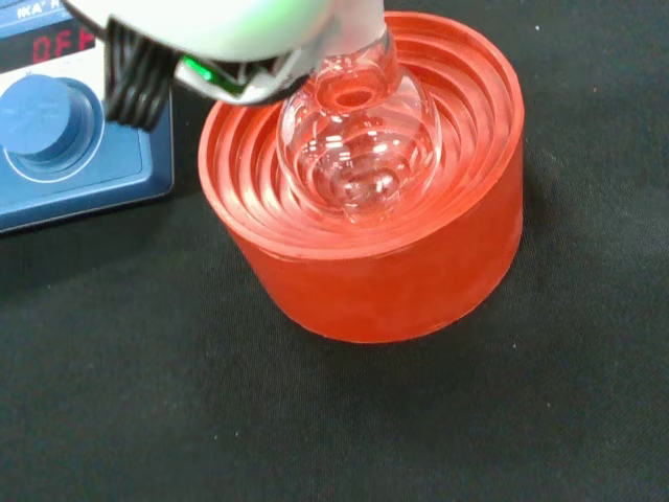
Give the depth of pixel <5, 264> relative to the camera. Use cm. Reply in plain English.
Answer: Relative to the camera, pixel <5, 264> sits at a depth of 24.9 cm.
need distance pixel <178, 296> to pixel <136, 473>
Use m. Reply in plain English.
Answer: Taking depth into account, pixel <178, 296> and pixel <136, 473> are 0.059 m apart.
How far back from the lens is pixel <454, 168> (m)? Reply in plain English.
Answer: Looking through the camera, pixel <454, 168> is about 0.182 m away.
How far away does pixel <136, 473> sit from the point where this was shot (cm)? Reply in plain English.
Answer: Seen from the camera, pixel <136, 473> lies at a depth of 19.1 cm.
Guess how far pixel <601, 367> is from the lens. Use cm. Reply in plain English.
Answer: Looking through the camera, pixel <601, 367> is about 17.7 cm away.
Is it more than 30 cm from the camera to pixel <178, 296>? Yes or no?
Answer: No
